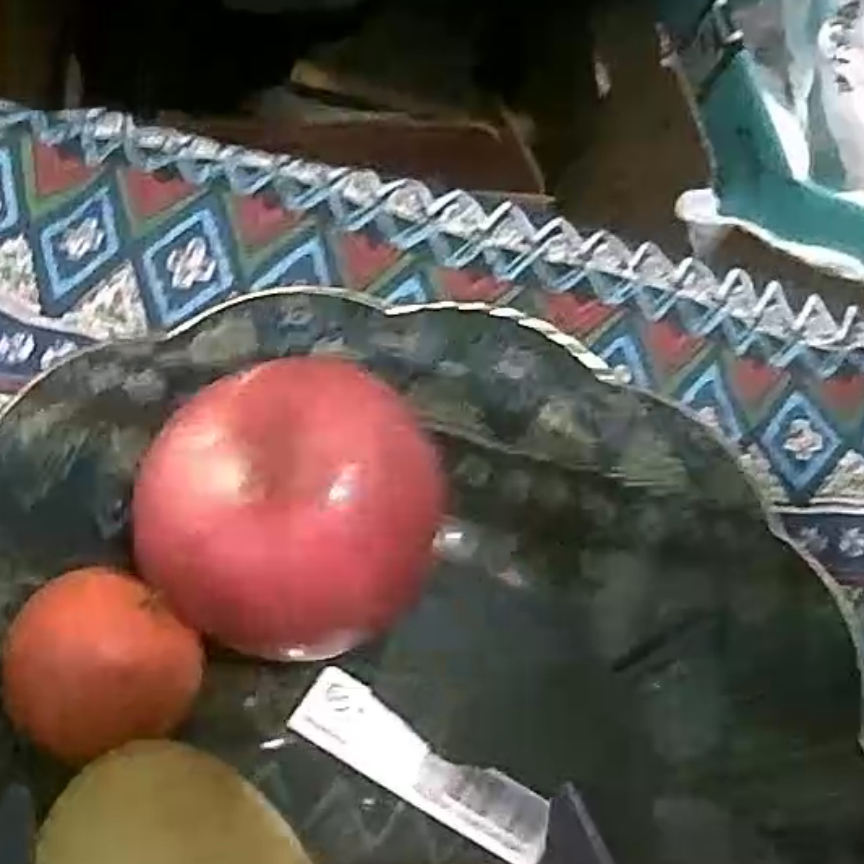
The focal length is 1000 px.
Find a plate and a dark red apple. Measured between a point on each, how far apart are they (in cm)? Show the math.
Plate: pixel (709, 720), depth ≈ 24.7 cm
Dark red apple: pixel (286, 514), depth ≈ 21.6 cm
Difference across the image ≈ 12.6 cm
Depth difference = 24.7 - 21.6 = 3.1 cm
Total distance = √(difference across the image² + depth difference²) = √(12.6² + 3.1²) = 13.0 cm
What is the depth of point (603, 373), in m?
0.257
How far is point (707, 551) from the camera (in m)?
0.252
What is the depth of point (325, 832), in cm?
23.9
